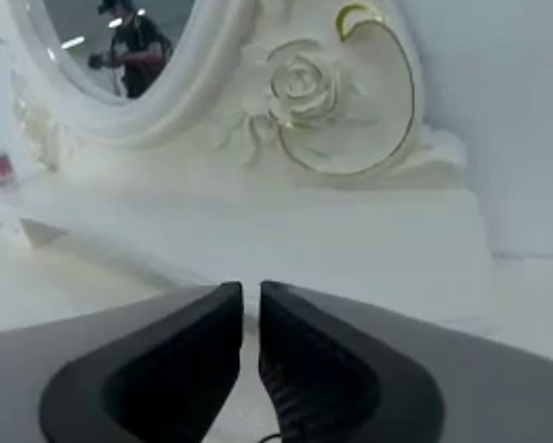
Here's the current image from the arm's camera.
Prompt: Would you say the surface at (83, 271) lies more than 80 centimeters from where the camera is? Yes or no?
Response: No.

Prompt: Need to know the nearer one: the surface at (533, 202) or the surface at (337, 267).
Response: surface at (337, 267)

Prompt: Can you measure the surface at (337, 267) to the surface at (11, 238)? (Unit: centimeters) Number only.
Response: 53.0

